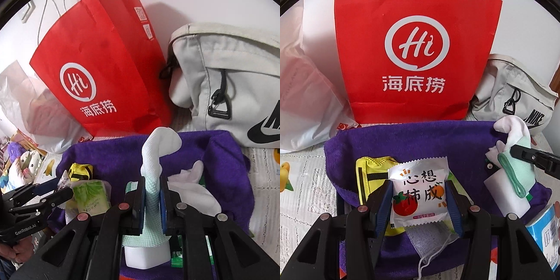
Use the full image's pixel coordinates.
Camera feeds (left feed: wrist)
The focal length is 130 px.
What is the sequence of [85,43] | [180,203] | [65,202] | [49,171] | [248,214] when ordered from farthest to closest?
[49,171] > [65,202] > [85,43] > [248,214] > [180,203]

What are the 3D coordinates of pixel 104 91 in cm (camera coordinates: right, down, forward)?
(-5.7, -7.7, 19.7)

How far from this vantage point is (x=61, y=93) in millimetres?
234

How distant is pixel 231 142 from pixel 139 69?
0.497 feet

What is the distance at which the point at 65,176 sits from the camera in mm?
189

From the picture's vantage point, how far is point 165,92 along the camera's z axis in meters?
0.221

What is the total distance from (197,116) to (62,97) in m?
0.271

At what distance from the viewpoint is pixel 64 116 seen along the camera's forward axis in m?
0.319

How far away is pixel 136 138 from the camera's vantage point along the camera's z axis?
22.5 cm

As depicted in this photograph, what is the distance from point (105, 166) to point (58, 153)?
0.839ft

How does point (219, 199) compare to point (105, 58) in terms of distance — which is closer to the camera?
point (219, 199)

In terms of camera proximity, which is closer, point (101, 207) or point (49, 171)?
point (101, 207)

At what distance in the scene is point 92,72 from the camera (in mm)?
172

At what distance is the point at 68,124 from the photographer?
1.083ft

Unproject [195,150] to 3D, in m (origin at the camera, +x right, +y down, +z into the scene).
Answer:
(0.082, 0.016, 0.183)

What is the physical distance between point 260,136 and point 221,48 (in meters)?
0.125

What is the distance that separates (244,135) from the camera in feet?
0.468

